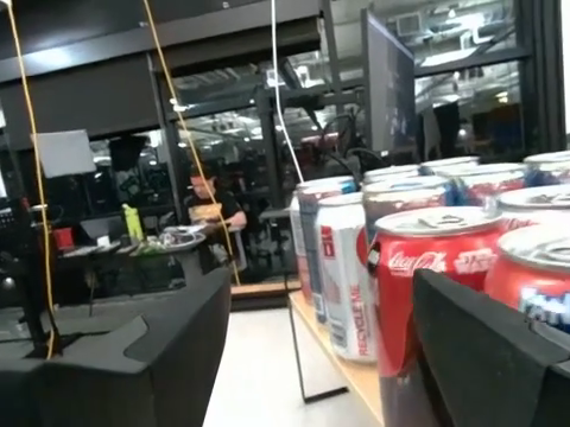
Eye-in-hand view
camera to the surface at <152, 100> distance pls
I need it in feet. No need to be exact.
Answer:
11
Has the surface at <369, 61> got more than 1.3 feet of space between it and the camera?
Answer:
yep
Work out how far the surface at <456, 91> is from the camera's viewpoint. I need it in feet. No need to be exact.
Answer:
11
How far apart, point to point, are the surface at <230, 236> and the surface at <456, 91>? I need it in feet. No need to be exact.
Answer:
7
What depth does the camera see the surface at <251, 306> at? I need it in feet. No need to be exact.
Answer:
3
